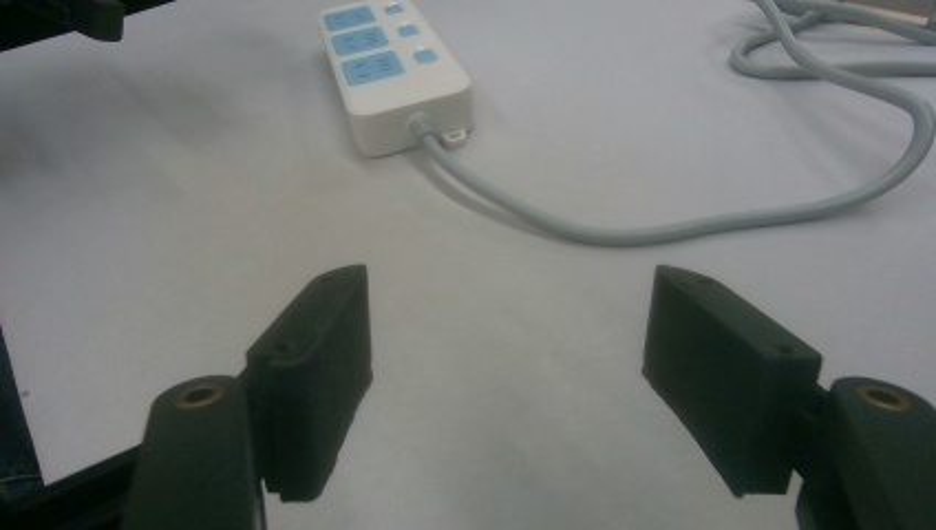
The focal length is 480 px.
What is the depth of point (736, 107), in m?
0.272
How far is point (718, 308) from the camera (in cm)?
8.0
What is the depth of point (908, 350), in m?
0.170
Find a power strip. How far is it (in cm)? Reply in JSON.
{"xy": [400, 78], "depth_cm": 26.4}
